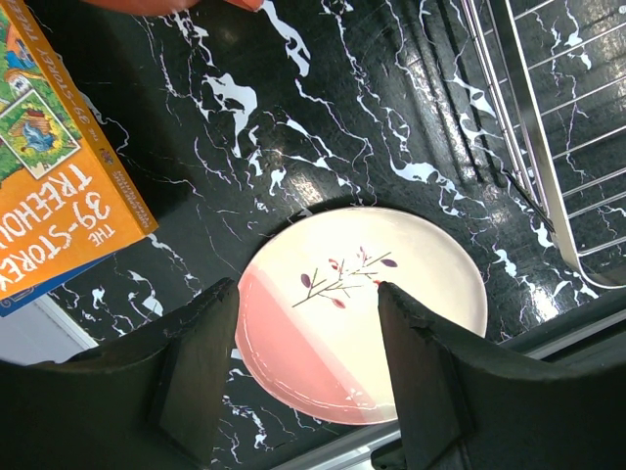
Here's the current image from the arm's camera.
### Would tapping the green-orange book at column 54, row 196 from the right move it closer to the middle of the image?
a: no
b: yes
a: no

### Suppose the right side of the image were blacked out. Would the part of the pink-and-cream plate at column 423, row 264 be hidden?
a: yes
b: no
a: yes

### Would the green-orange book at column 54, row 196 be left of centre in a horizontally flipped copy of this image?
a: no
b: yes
a: no

